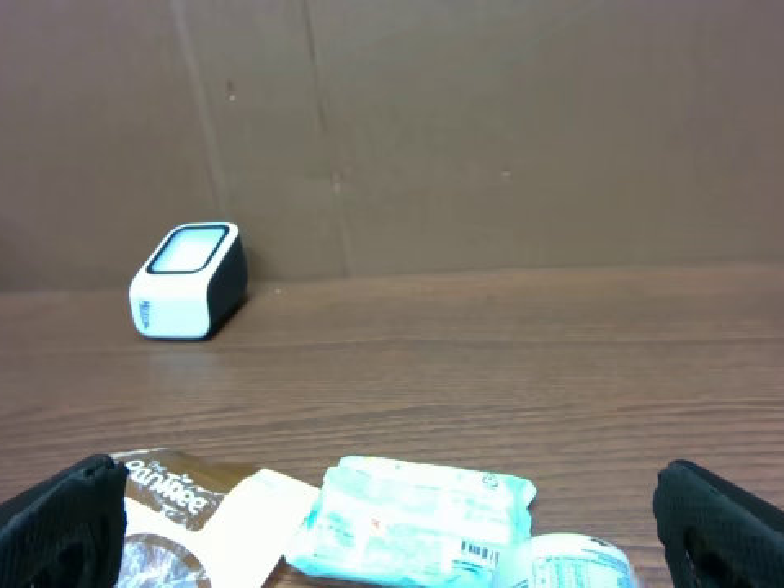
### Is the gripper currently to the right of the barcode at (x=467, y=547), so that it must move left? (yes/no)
no

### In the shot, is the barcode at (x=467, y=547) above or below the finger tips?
below

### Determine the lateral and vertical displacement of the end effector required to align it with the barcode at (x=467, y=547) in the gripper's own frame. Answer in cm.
right 3.2 cm and down 15.6 cm

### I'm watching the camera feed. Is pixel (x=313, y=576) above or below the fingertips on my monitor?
below

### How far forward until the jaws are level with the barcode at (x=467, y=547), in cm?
11.7 cm

